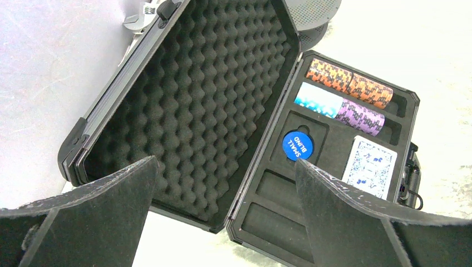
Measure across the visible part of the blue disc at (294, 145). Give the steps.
True size: about 4.8 cm
Opposite edges: (283, 147), (312, 143)
Apparent size = sqrt((312 - 283)^2 + (147 - 143)^2) = 29 px
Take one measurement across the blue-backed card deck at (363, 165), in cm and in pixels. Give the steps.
True size: about 6.7 cm
Opposite edges: (348, 160), (392, 174)
Apparent size = sqrt((392 - 348)^2 + (174 - 160)^2) = 46 px
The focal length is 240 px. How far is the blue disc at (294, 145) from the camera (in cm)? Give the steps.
Depth = focal length * true size / apparent size = 240 * 4.8 / 29 = 39.7 cm
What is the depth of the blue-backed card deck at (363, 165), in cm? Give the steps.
Depth = focal length * true size / apparent size = 240 * 6.7 / 46 = 35.0 cm
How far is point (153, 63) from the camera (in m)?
0.228
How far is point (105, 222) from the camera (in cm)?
9.1
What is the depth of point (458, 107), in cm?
45.3
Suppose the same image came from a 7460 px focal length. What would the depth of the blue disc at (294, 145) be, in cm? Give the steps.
Depth = focal length * true size / apparent size = 7460 * 4.8 / 29 = 1234.8 cm
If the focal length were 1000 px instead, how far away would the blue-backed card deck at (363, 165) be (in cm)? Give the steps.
Depth = focal length * true size / apparent size = 1000 * 6.7 / 46 = 145.7 cm
